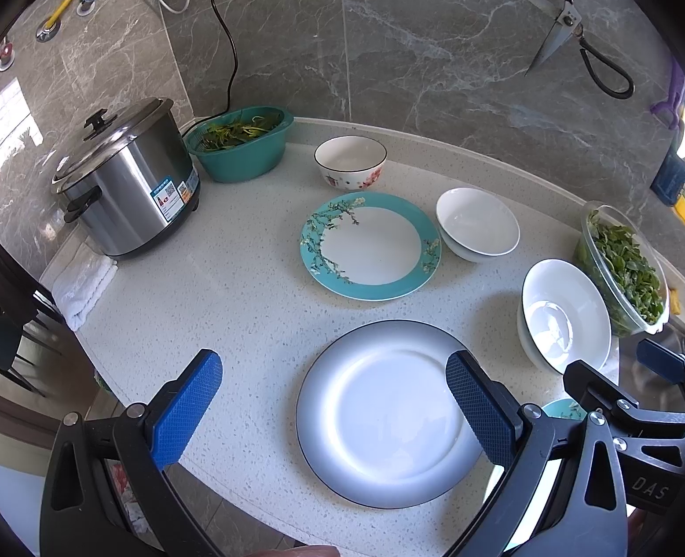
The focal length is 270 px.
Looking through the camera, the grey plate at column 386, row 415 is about 9.5 in away.
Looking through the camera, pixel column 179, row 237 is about 15.7 in away.
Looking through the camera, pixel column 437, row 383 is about 10.0 in away.
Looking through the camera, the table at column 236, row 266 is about 13.9 in away.
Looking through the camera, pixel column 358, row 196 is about 15.6 in away.
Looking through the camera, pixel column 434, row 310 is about 11.8 in away.
